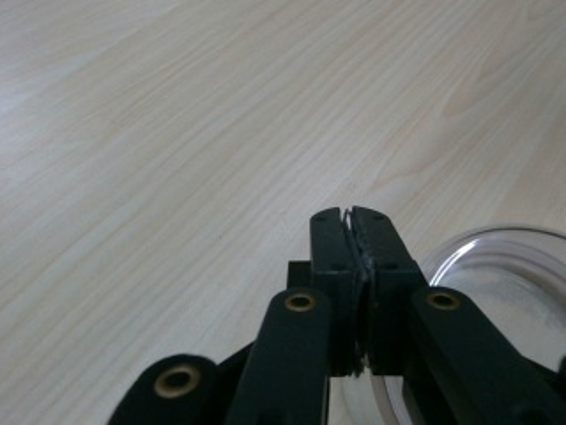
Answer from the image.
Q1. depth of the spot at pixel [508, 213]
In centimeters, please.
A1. roughly 23.0 cm

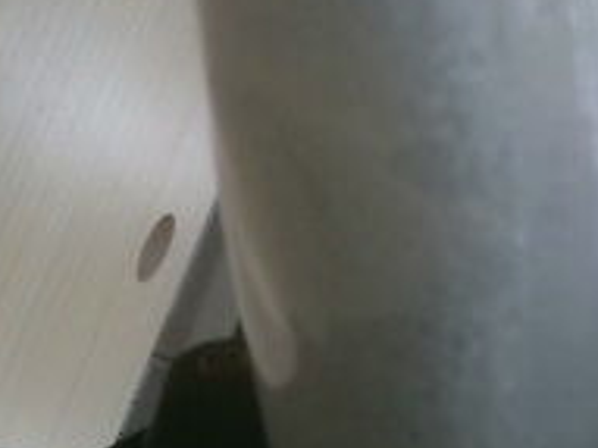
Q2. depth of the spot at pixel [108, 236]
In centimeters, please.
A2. roughly 41.6 cm

